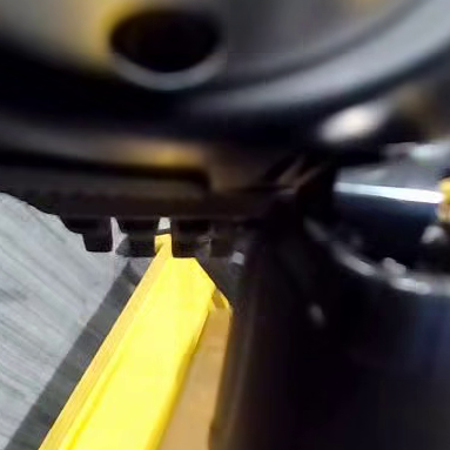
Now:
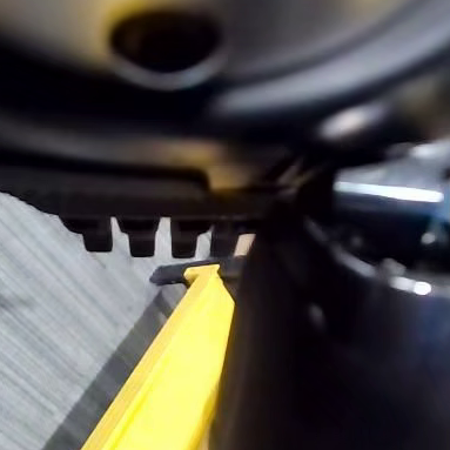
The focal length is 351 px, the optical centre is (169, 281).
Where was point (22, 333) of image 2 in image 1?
out of view
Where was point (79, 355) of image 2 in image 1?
[46, 334]
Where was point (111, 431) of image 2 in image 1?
[80, 408]
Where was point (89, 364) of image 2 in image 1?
[59, 343]
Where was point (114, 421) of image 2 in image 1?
[83, 398]
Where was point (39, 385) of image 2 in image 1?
[6, 369]
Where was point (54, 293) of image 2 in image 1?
[12, 273]
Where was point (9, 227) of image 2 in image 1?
out of view
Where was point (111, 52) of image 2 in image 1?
on the gripper
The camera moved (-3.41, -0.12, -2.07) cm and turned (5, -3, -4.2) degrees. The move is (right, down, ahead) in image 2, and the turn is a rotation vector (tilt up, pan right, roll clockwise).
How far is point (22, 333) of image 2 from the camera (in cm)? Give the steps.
Same point in image 1: out of view, so can't triangulate
Estimated depth ≈ 69.0 cm
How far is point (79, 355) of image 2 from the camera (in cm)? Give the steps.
Same point in image 1: (46, 334)
Lens distortion: small
Without the rotation = (46, 334) rotated by (-5, 3, 4.2) degrees = (60, 356)
Disparity in x = 60 - 79 = -19 px
Pixels from centre = 60 - 169 = -109 px
Depth = (focal length * move right - pixels from centre * move ahead) / disparity = (351 * (-3.41) - (-109) * (-2.07)) / (-19) = (-1196.91 - 225.63) / (-19) = -1422.54 / (-19) = 74.9 cm
